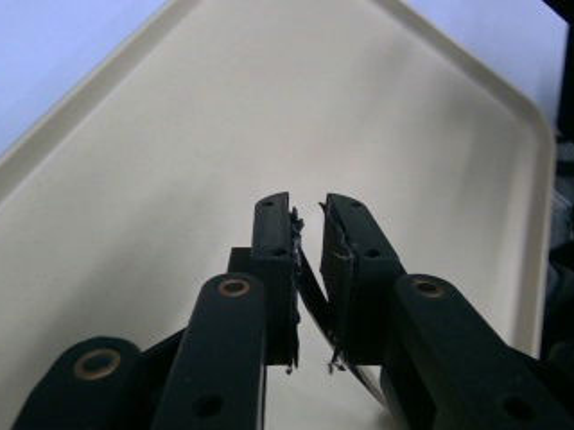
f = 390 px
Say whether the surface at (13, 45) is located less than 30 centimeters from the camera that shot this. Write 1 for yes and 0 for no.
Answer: 1
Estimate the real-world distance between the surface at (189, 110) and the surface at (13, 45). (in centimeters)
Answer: 8 centimeters
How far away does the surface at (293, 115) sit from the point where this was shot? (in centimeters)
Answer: 22 centimeters
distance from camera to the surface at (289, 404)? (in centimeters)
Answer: 16 centimeters
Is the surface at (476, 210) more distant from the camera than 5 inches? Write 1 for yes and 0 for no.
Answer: 1
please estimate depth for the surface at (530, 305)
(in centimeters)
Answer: 24 centimeters
